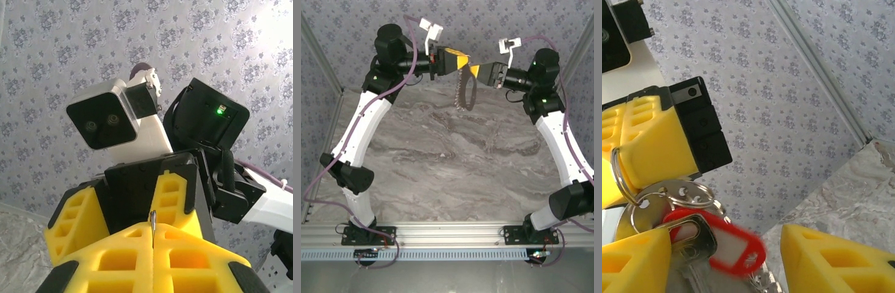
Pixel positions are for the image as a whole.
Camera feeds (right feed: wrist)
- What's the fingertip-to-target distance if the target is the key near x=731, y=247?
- 10 millimeters
